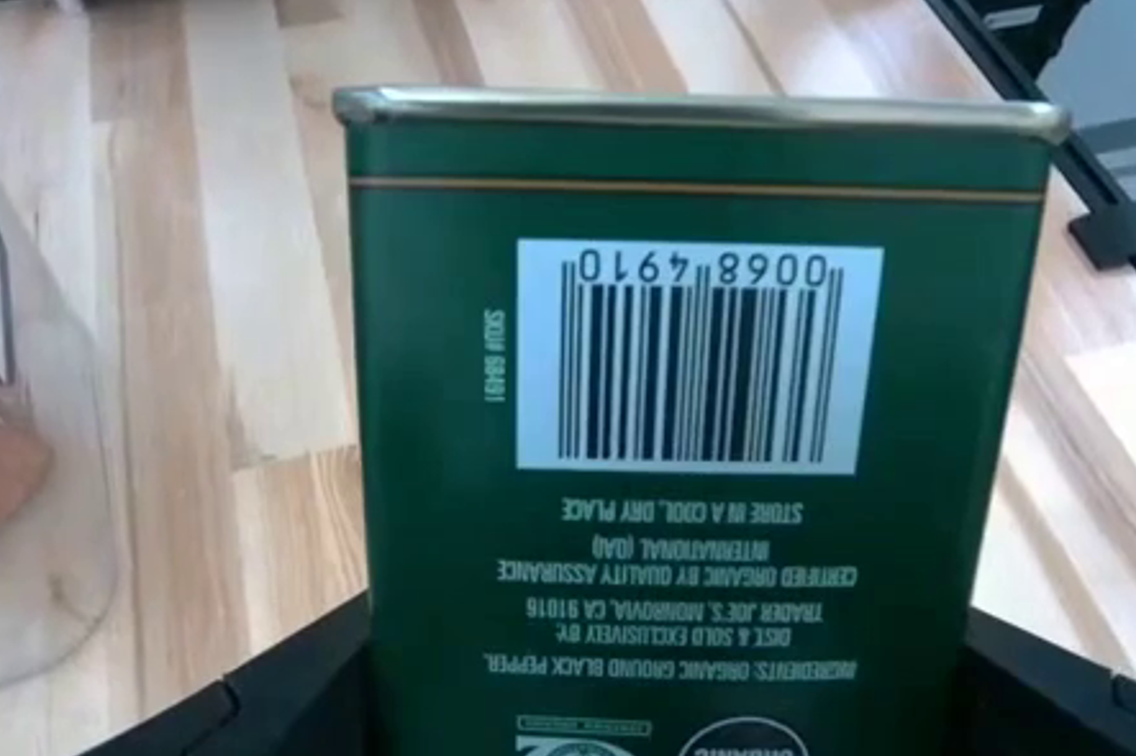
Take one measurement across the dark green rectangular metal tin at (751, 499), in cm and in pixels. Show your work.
Physical span ≈ 5.4 cm
Endpoints: (365, 499), (988, 499)
Span in the image = 988 - 365 = 623 px
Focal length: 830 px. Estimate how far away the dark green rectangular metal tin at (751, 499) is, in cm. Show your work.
Depth = focal length * physical span / span in the image = 830 * 5.4 / 623 = 7.2 cm
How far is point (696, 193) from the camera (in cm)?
6.2
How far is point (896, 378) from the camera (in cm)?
6.7
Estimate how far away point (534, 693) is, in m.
0.076
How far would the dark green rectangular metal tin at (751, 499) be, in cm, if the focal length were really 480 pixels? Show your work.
Depth = focal length * physical span / span in the image = 480 * 5.4 / 623 = 4.2 cm
